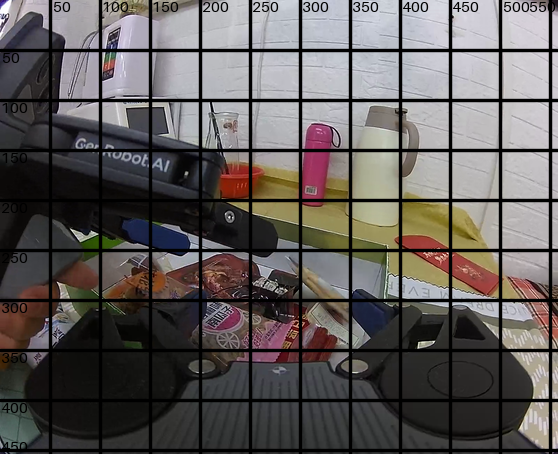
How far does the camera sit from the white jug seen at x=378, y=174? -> 20.2 in
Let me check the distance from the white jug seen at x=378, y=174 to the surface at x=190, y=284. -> 16.9 in
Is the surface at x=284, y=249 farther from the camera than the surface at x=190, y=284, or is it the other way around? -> the surface at x=284, y=249
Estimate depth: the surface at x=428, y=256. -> 15.9 in
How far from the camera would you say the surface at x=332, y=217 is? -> 22.5 in
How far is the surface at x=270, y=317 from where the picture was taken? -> 8.3 in
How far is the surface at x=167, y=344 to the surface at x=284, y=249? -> 9.9 in
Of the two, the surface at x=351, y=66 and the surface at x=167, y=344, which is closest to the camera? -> the surface at x=167, y=344
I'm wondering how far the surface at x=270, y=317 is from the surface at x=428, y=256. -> 13.1 in
